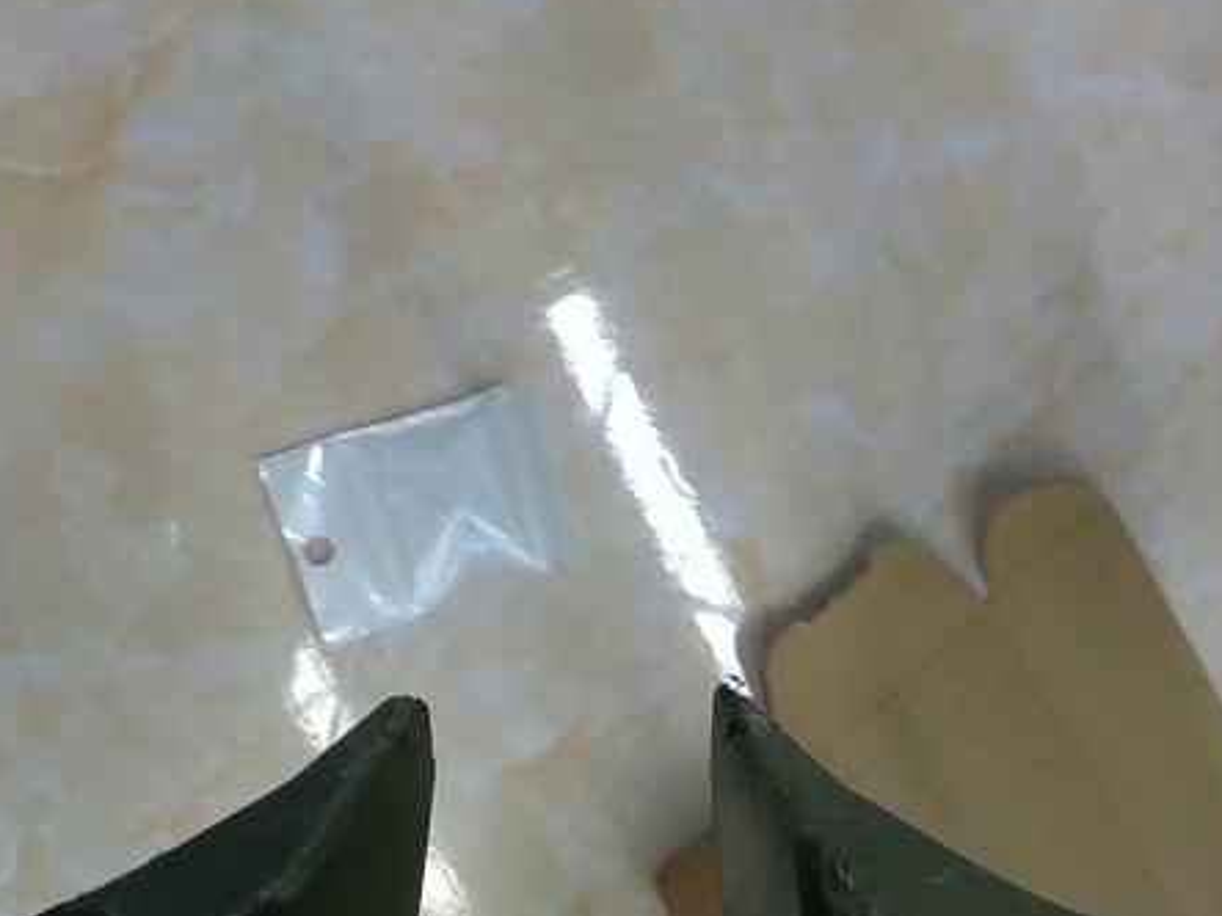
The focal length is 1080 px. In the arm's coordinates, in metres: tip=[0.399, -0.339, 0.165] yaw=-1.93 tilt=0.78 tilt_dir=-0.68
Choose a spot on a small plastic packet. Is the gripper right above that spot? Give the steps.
Small plastic packet: at (439, 498)
Going straight down, the gripper lands at: (406, 582)
Gap right in the picture ≈ 0.010 m
Gap up in the picture ≈ 0.023 m
Picture right, in the arm's axes = (cos(yaw), sin(yaw)) = (cos(-1.93), sin(-1.93)) = (-0.352, -0.936)
Picture up, in the arm's axes = (-sin(yaw), cos(yaw)) = (0.936, -0.352)
Move = gap right × picture right + gap up × picture up = 0.010 × (-0.352, -0.936) + 0.023 × (0.936, -0.352) = (0.018, -0.017) m
Goal = tip + move = (0.399, -0.339) + (0.018, -0.017) = (0.417, -0.356) m
Distance to move = √(0.018² + (-0.017)²) = 0.025 m
Lined up (within 0.02 m)? 0.025 ≥ 0.02, so no
